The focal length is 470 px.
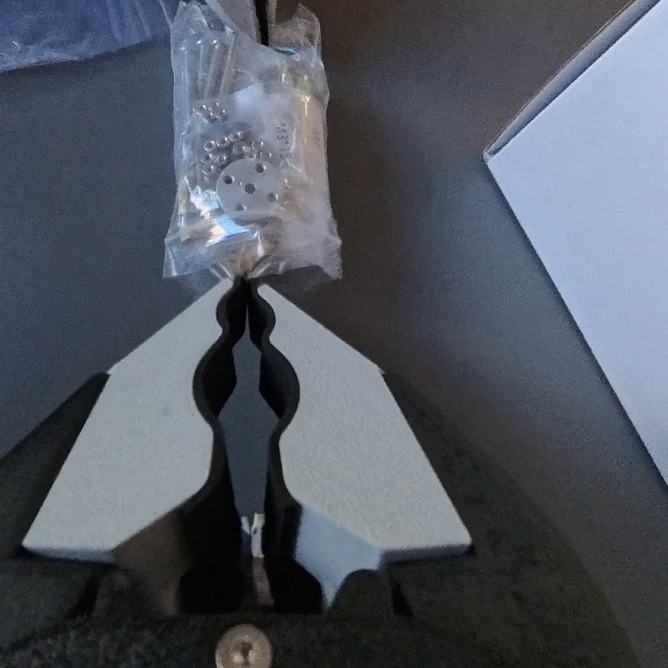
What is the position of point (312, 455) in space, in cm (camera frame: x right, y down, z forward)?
(-0.5, 2.0, 7.8)

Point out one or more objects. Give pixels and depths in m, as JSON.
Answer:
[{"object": "bag", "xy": [250, 147], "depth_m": 0.147}]

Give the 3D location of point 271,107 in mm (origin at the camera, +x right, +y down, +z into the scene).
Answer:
(-23, -74, 151)

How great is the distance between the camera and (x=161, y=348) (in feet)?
0.321

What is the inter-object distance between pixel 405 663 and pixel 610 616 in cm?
2.9

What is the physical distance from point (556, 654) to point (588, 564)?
0.138m

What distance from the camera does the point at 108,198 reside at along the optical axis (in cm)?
15.7

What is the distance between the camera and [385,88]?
0.189 metres

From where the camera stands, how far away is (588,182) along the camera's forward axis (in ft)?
0.521

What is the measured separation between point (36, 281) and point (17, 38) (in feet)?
0.315

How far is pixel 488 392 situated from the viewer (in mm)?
178

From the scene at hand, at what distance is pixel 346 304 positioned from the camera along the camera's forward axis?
171 millimetres

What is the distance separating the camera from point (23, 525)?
0.196 feet

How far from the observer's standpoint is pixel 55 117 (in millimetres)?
157
